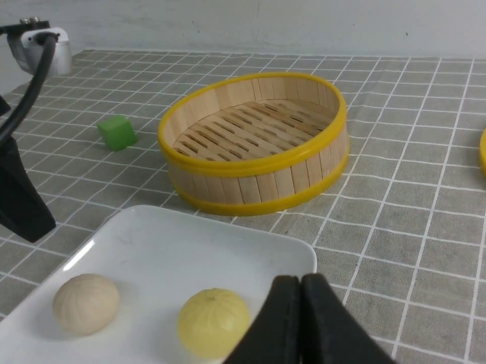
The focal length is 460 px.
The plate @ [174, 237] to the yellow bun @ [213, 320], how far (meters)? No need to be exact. ~0.15 m
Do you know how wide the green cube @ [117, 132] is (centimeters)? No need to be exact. 4 cm or so.
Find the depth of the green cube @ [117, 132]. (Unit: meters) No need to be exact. The green cube @ [117, 132] sits about 0.63 m away.
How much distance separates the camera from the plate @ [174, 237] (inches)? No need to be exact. It's about 18 in away.
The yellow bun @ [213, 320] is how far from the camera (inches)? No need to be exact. The camera is 13 in from the yellow bun @ [213, 320].
